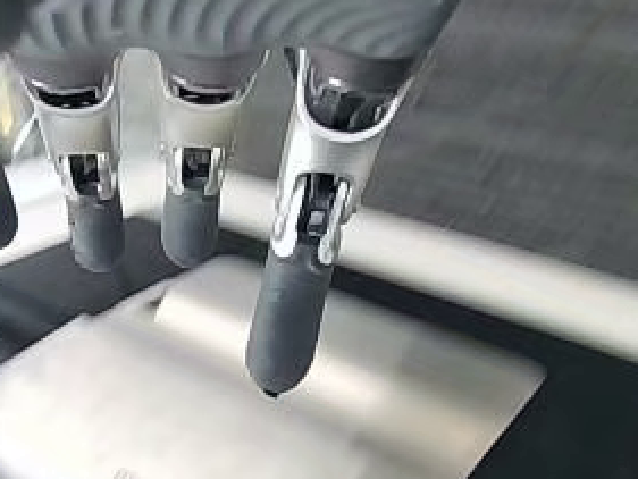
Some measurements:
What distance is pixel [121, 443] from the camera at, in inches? About 14.2in
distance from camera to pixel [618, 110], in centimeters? About 67.7cm
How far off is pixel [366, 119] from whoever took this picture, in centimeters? About 11.3cm
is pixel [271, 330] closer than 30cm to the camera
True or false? True
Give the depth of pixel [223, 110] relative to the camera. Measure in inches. About 5.7in
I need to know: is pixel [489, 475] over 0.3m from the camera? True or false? True
